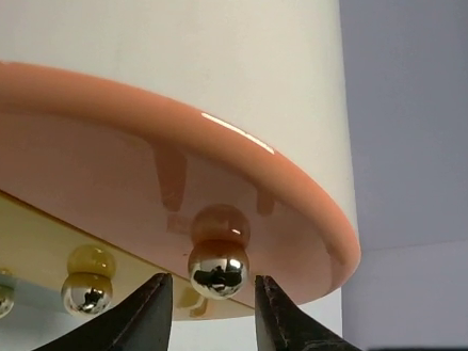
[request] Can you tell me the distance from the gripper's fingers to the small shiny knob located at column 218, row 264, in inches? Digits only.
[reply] 0.3
